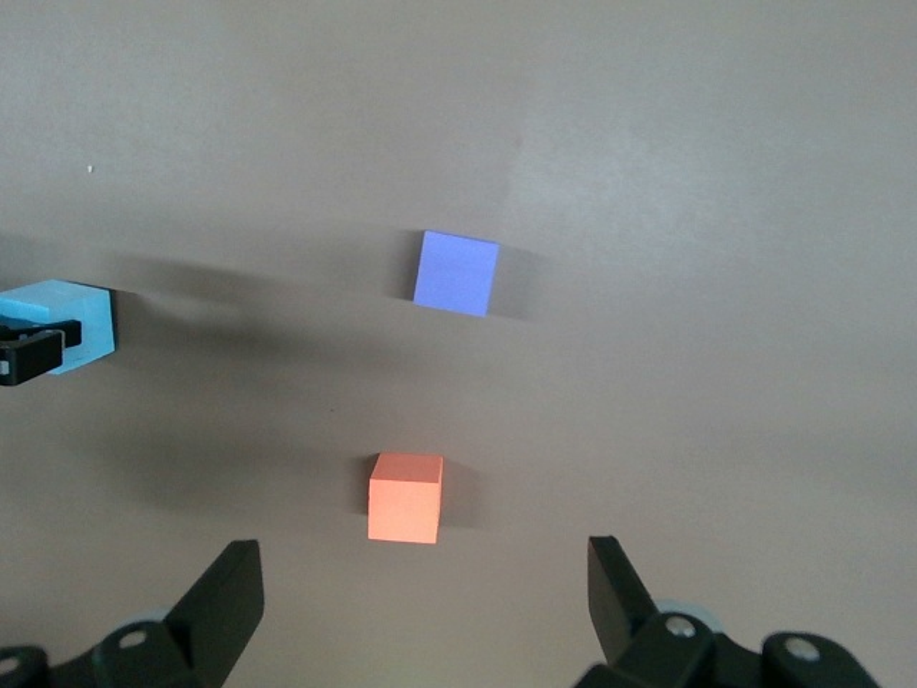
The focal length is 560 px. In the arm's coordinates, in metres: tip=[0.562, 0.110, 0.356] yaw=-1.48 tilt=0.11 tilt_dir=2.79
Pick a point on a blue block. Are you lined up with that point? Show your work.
Blue block: pixel (456, 271)
Spot straight below the gripper: (464, 327)
Offset right in the picture ~ -0.005 m
Offset up in the picture ~ 0.057 m
Picture right, in the arm's axes = (cos(yaw), sin(yaw)) = (cos(-1.48), sin(-1.48)) = (0.091, -0.996)
Picture up, in the arm's axes = (-sin(yaw), cos(yaw)) = (0.996, 0.091)
Move = offset right * picture right + offset up * picture up = -0.005 * (0.091, -0.996) + 0.057 * (0.996, 0.091) = (0.056, 0.010) m
Goal = tip + move = (0.562, 0.110) + (0.056, 0.010) = (0.618, 0.120) m
Length of the move = sqrt(0.056**2 + 0.010**2) = 0.057 m
Lined up (within 0.02 m)? 0.057 >= 0.02, so no
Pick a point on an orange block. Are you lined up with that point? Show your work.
Orange block: pixel (406, 480)
Spot straight below the gripper: (464, 327)
Offset right in the picture ~ -0.052 m
Offset up in the picture ~ -0.129 m
Picture right, in the arm's axes = (cos(yaw), sin(yaw)) = (cos(-1.48), sin(-1.48)) = (0.091, -0.996)
Picture up, in the arm's axes = (-sin(yaw), cos(yaw)) = (0.996, 0.091)
Move = offset right * picture right + offset up * picture up = -0.052 * (0.091, -0.996) + (-0.129) * (0.996, 0.091) = (-0.133, 0.040) m
Goal = tip + move = (0.562, 0.110) + (-0.133, 0.040) = (0.429, 0.150) m
Length of the move = sqrt((-0.133)**2 + 0.040**2) = 0.139 m
Lined up (within 0.02 m)? 0.139 >= 0.02, so no
